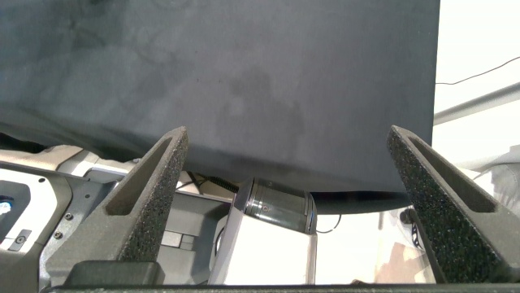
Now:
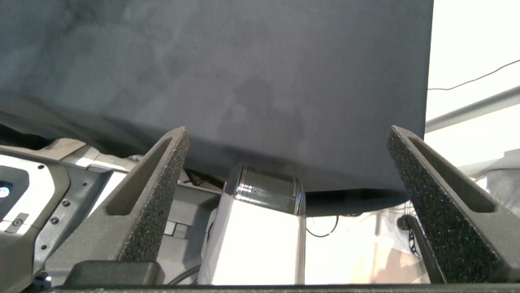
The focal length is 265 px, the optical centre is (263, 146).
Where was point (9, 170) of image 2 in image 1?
[9, 185]
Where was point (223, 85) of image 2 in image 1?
[225, 91]
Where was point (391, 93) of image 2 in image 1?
[397, 93]
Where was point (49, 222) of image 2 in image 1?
[53, 237]
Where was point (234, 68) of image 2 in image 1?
[236, 73]
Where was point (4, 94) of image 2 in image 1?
[0, 106]
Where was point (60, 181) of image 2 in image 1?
[62, 193]
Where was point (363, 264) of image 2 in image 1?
[367, 260]
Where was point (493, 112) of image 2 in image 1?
[498, 106]
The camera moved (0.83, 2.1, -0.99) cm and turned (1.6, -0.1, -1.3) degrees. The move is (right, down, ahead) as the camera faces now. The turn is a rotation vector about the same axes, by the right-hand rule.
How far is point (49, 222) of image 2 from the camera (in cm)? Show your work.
Same point in image 1: (53, 237)
Lens distortion: small
With the camera's turn undone = (53, 237) rotated by (-1.6, 0.1, 1.3) degrees = (50, 240)
Disparity in y = 240 − 222 = 18 px
Pixels from centre = 240 − 146 = 94 px
Depth = (focal length × move down − pixels from centre × move ahead) / disparity = (265 × 2.1 − 94 × (-0.99)) / 18 = (556.5 − (-93.06)) / 18 = 649.56 / 18 = 36.1 cm
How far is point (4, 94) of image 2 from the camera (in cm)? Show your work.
Same point in image 1: (0, 106)
Lens distortion: small
With the camera's turn undone = (0, 106) rotated by (-1.6, 0.1, 1.3) degrees = (3, 108)
Disparity in y = 108 − 94 = 14 px
Pixels from centre = 108 − 146 = -38 px
Depth = (focal length × move down − pixels from centre × move ahead) / disparity = (265 × 2.1 − (-38) × (-0.99)) / 14 = (556.5 − 37.62) / 14 = 518.88 / 14 = 37.1 cm
